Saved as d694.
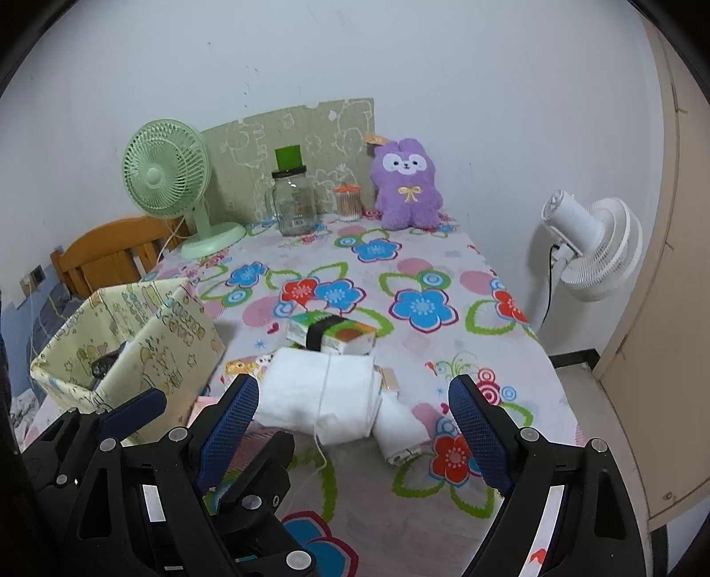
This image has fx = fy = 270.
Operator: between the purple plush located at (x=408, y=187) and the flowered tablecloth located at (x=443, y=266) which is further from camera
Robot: the purple plush
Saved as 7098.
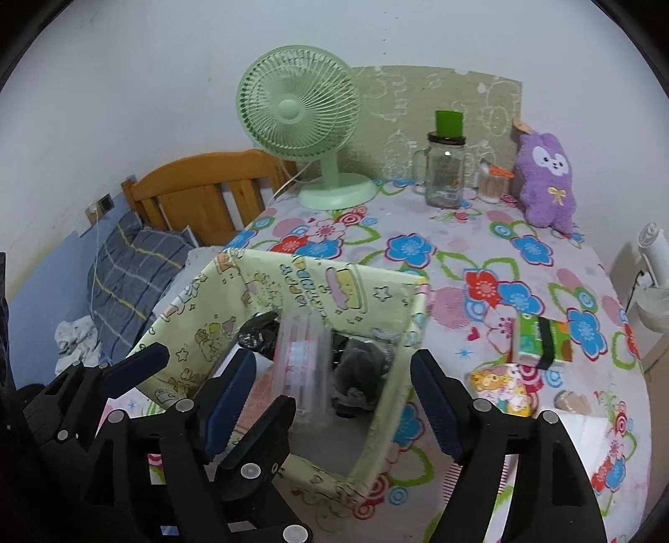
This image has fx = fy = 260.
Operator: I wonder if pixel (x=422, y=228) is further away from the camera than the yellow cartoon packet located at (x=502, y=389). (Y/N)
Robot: Y
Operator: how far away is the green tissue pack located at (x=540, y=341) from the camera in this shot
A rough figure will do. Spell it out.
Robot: nineteen centimetres
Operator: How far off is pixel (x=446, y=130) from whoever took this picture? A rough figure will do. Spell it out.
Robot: thirty-six centimetres
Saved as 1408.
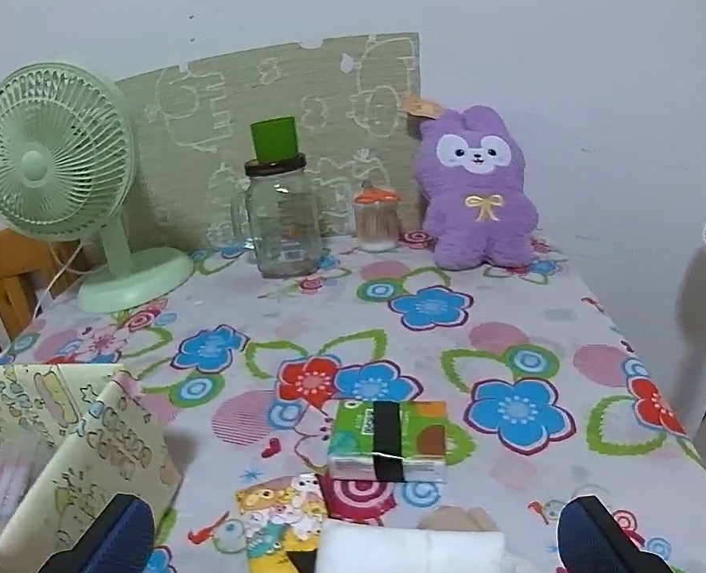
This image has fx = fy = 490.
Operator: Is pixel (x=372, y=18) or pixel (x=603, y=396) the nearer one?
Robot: pixel (x=603, y=396)
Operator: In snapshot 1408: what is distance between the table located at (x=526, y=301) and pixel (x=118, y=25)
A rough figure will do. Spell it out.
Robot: sixty-seven centimetres
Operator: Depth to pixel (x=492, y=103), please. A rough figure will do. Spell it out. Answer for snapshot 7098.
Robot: thirty-six centimetres
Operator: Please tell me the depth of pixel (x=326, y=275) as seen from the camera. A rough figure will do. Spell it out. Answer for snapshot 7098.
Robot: twenty-one centimetres
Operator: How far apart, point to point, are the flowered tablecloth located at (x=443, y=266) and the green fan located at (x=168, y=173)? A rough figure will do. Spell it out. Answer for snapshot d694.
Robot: fifty-two centimetres
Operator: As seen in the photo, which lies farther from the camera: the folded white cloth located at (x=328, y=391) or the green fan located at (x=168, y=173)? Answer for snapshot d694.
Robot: the green fan
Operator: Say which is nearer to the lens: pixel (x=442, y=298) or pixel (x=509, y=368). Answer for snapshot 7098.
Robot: pixel (x=509, y=368)
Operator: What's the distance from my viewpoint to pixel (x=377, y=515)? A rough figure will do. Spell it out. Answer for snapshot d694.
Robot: fourteen centimetres
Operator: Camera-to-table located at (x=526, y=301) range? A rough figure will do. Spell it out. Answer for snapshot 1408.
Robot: forty-eight centimetres
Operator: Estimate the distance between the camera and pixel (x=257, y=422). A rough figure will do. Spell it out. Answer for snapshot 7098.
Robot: nine centimetres
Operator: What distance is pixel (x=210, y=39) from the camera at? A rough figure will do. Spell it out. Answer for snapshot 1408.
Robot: sixty centimetres
